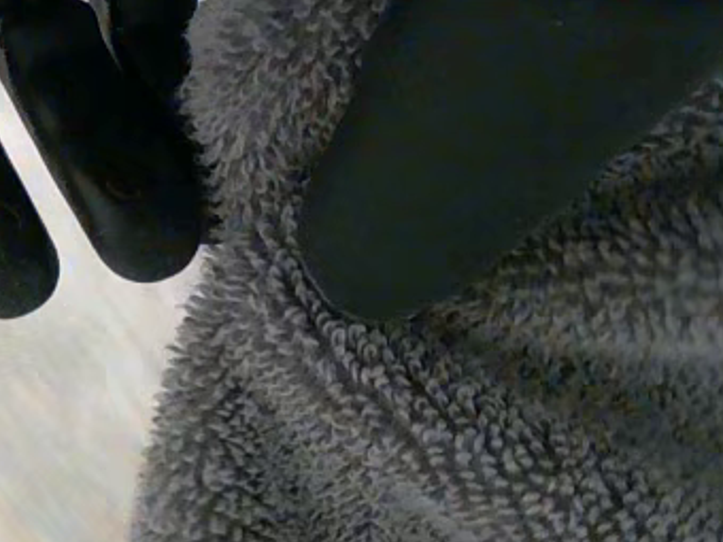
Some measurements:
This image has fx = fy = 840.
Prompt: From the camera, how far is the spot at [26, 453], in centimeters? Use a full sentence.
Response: Measured from the camera, the spot at [26, 453] is 62.7 centimeters away.

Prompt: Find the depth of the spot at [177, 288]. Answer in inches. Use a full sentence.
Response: Along the camera's viewing axis, the spot at [177, 288] is 27.0 inches out.

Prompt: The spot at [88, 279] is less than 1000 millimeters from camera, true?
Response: Yes

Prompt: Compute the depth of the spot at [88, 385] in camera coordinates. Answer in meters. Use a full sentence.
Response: The camera sees the spot at [88, 385] at a depth of 0.650 meters.

